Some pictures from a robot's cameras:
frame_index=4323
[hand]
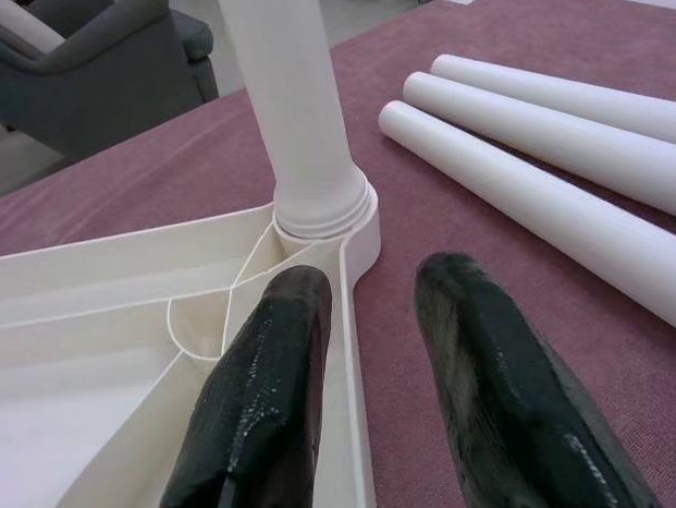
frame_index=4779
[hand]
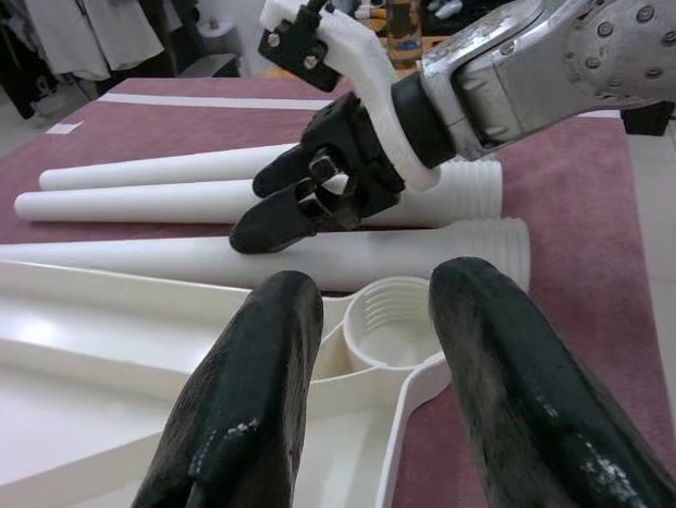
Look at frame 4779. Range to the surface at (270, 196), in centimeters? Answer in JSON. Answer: {"value_cm": 24.3}
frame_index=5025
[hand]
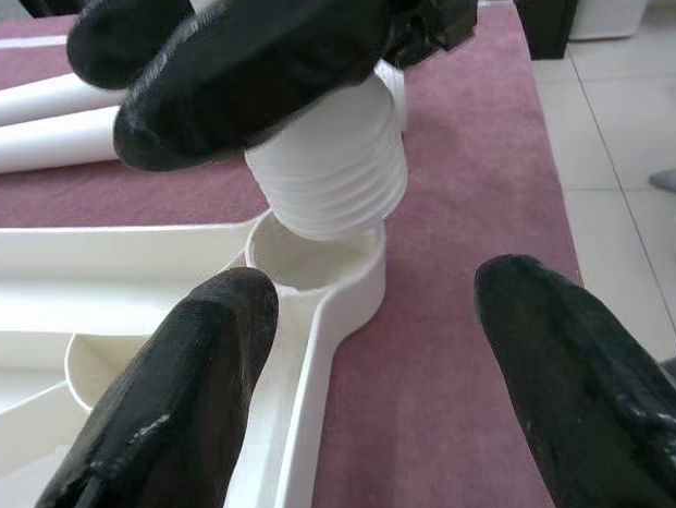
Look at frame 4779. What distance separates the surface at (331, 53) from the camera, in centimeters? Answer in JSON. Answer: {"value_cm": 19.5}
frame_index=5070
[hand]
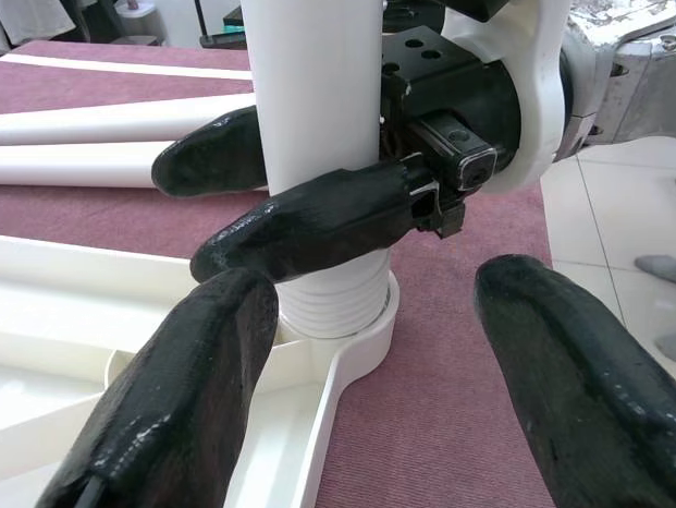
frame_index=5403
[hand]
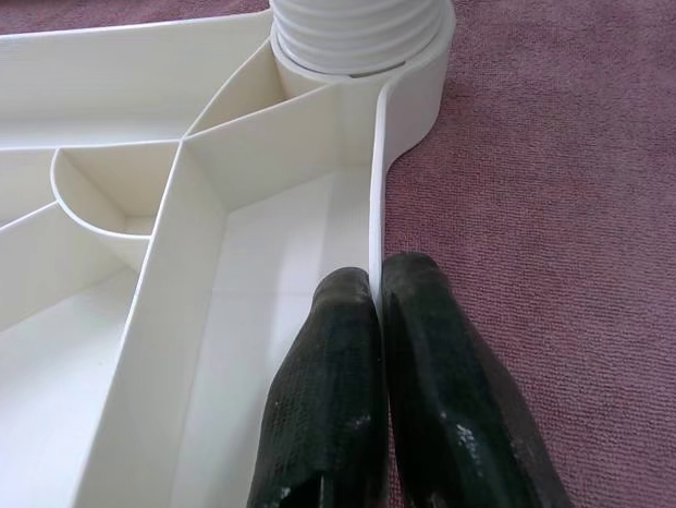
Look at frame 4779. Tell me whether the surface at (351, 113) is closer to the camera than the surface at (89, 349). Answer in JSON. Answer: {"value": true}
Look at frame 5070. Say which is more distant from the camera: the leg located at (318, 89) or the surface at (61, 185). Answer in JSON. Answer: {"value": "surface at (61, 185)"}
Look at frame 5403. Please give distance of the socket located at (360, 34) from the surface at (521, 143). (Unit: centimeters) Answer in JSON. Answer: {"value_cm": 6.4}
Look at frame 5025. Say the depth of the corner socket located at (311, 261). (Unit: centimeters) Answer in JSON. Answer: {"value_cm": 18.7}
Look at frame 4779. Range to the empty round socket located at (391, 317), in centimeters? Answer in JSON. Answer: {"value_cm": 23.5}
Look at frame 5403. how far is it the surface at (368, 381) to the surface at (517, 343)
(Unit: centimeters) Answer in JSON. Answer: {"value_cm": 6.8}
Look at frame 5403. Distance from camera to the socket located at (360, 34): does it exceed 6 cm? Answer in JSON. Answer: {"value": true}
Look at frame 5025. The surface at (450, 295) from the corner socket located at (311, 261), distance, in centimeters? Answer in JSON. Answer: {"value_cm": 6.2}
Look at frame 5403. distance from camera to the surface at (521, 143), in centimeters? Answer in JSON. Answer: {"value_cm": 14.6}
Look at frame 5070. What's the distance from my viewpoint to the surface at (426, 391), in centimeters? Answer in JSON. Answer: {"value_cm": 20.2}
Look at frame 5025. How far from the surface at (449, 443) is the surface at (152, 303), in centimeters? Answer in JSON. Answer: {"value_cm": 14.9}
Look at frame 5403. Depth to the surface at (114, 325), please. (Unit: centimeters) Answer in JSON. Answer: {"value_cm": 15.0}
